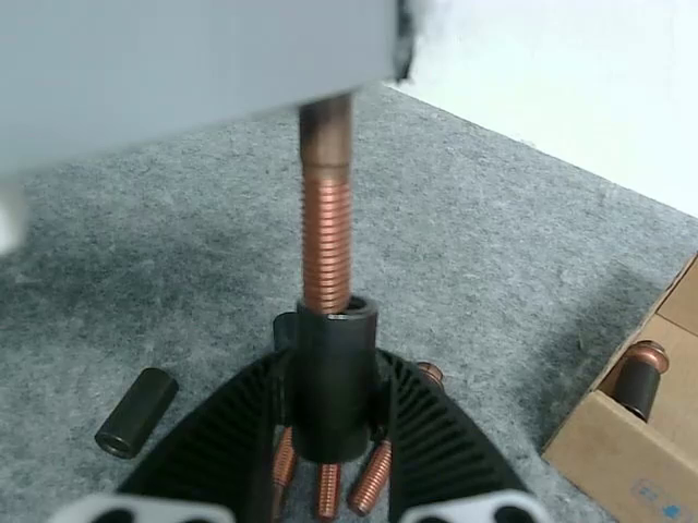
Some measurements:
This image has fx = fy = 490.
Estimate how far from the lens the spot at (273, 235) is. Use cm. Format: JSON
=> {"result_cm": 31.1}
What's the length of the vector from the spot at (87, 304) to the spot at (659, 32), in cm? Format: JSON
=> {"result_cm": 42.2}
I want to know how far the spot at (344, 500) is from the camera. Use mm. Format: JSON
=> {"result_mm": 194}
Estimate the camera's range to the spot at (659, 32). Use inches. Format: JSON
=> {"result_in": 14.3}
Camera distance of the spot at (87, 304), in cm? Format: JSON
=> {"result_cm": 25.0}
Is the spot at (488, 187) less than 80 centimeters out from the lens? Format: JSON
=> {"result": true}
